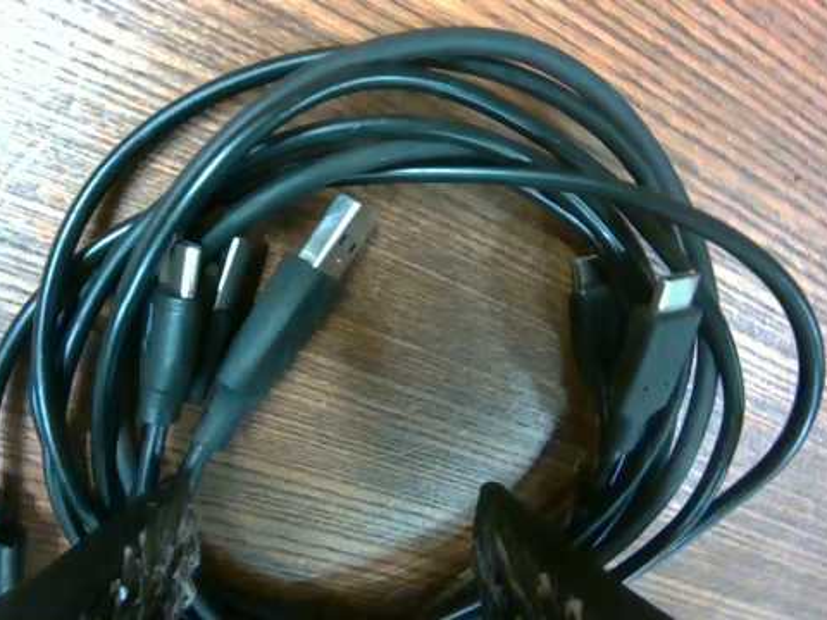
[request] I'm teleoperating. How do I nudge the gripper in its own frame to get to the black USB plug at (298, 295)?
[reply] 0.006 m to the left, 0.035 m up, 0.012 m forward
